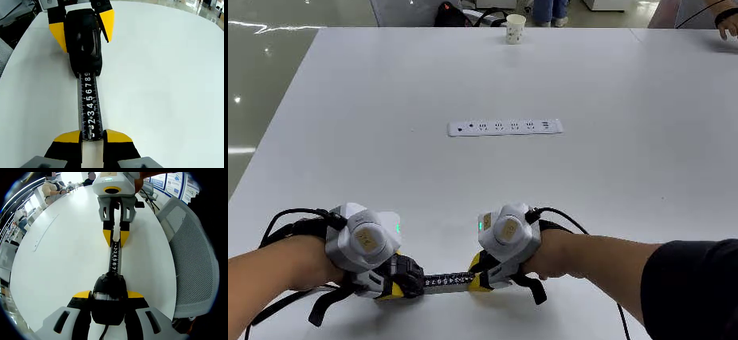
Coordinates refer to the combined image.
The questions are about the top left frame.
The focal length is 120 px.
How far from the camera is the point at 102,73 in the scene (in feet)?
0.574

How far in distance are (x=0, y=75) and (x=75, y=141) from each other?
259mm

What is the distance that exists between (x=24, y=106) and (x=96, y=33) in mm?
150

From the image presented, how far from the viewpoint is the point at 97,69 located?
164mm

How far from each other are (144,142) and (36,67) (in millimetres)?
211

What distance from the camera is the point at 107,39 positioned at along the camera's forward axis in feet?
0.523

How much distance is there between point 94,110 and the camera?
0.128m

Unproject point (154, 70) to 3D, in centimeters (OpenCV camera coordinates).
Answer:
(7.1, -2.0, 18.3)

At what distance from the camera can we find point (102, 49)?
20.4 centimetres

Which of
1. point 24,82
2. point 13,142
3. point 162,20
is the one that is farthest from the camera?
point 162,20

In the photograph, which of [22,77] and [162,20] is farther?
[162,20]

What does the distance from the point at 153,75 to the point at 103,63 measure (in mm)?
84

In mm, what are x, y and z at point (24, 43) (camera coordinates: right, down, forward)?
(-222, -103, 220)

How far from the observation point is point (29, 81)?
158 mm

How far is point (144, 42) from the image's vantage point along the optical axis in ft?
0.732

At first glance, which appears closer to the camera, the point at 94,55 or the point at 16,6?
the point at 94,55

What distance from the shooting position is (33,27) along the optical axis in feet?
0.884

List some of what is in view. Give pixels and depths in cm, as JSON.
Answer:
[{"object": "short black blade", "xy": [88, 104], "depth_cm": 13.1}, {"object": "black tape measure case", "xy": [85, 45], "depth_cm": 13.8}]
